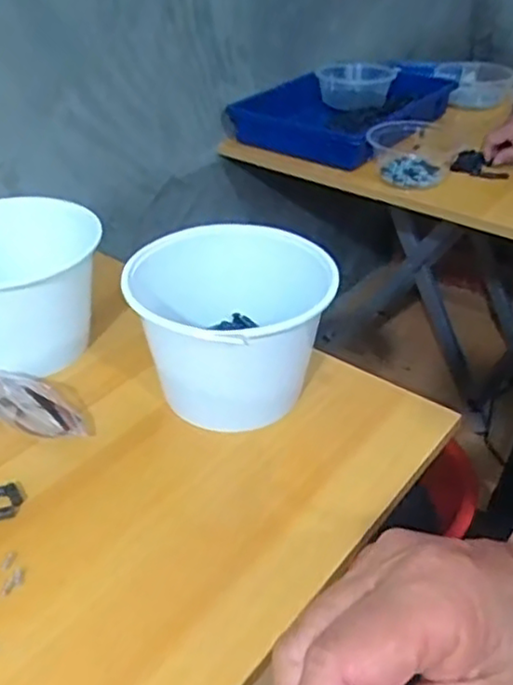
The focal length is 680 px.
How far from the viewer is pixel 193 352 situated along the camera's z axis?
1.595 feet

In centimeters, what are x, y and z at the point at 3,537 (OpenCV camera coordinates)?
(-17.1, 13.1, 46.0)

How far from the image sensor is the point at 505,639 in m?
0.202

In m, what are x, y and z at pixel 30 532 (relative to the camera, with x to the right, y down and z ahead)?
(-0.154, 0.129, 0.463)

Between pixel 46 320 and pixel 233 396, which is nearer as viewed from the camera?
pixel 233 396

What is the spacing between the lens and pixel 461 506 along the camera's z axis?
1.065 m

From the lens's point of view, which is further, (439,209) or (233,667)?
(439,209)

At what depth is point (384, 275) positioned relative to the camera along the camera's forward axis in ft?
4.095

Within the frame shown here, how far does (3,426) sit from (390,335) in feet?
3.534

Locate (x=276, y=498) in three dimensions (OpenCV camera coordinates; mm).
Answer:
(15, 112, 498)

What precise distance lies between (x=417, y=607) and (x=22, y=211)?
515 millimetres

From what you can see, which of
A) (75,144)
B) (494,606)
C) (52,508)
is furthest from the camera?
(75,144)

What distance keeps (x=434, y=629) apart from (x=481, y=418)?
3.480 feet

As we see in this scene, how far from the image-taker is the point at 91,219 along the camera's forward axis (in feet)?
1.951

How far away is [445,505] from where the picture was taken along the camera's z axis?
105.9 cm

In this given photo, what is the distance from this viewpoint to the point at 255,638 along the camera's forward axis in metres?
0.414

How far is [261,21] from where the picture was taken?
98.0 centimetres

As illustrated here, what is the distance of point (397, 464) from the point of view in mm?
529

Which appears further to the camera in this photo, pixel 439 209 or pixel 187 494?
pixel 439 209

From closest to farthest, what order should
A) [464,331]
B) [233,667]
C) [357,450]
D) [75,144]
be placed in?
[233,667]
[357,450]
[75,144]
[464,331]

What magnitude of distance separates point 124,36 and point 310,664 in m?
0.795

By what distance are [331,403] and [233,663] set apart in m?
0.239

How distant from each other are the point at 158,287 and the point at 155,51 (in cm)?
42.1
